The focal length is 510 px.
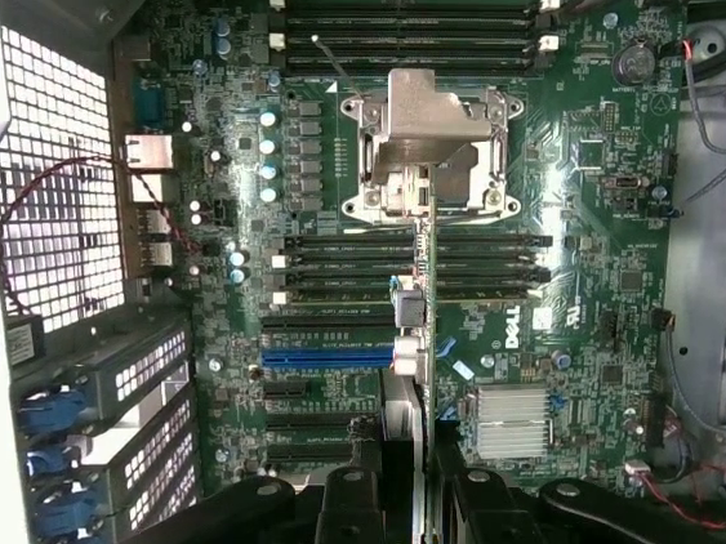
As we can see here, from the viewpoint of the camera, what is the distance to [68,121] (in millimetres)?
219

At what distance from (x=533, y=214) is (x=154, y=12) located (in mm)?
239

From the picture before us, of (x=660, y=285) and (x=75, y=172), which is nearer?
(x=75, y=172)

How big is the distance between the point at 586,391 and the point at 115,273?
0.277m

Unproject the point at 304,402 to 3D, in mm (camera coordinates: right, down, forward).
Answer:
(-35, 80, 309)

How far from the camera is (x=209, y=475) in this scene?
12.42 inches

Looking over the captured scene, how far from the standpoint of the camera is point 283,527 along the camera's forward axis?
0.316 feet

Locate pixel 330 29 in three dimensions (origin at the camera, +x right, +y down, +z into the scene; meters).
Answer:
(-0.017, -0.132, 0.281)

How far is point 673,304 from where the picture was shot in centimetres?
31.4

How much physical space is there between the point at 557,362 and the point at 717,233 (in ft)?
0.429

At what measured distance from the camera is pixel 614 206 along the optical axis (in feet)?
0.965

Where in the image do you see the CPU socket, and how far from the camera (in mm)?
[423,145], 125 mm

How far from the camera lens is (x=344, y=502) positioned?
0.097 meters

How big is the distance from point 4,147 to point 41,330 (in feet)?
0.213

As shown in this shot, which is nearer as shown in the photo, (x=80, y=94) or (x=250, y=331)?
(x=80, y=94)

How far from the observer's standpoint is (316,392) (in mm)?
308

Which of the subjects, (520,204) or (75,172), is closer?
(75,172)

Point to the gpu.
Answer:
(415, 362)

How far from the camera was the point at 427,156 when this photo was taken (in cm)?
13.4
